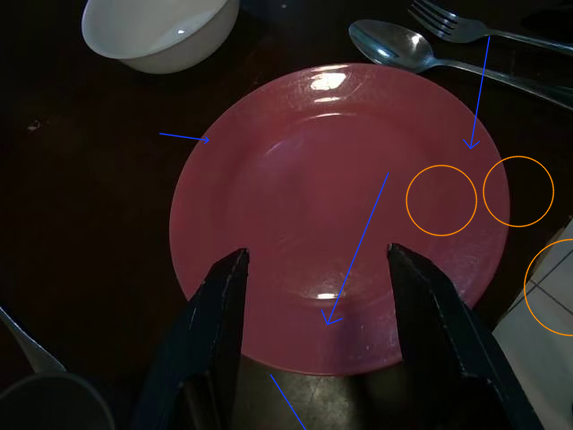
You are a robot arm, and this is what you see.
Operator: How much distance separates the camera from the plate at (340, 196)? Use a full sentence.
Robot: In this image, the depth of the plate at (340, 196) is roughly 23.6 centimetres.
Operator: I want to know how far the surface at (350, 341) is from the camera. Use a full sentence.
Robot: The distance from the camera to the surface at (350, 341) is 18.9 centimetres.
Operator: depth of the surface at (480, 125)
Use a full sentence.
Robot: The distance from the camera to the surface at (480, 125) is 21.6 centimetres.
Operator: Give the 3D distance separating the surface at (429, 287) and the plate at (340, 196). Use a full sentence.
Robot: In the real scene, the surface at (429, 287) and the plate at (340, 196) are separated by 16.0 centimetres, point to point.
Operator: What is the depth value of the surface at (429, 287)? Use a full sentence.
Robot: The surface at (429, 287) is at a depth of 7.8 centimetres.
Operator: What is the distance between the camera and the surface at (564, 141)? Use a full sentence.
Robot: The camera is separated from the surface at (564, 141) by 22.6 centimetres.
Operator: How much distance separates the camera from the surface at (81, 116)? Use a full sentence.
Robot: The z-distance from the camera to the surface at (81, 116) is 34.7 centimetres.
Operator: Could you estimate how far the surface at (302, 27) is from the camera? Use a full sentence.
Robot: From the lens, the surface at (302, 27) is about 31.7 centimetres away.
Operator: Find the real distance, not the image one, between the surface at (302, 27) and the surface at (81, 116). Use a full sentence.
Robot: The Euclidean distance from the surface at (302, 27) to the surface at (81, 116) measures 22.6 centimetres.
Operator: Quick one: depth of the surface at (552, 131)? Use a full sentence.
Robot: From where the picture was taken, the surface at (552, 131) is about 23.0 centimetres away.
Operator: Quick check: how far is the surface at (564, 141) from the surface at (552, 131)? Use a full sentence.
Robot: The straight-line distance between the surface at (564, 141) and the surface at (552, 131) is 1.0 centimetres.
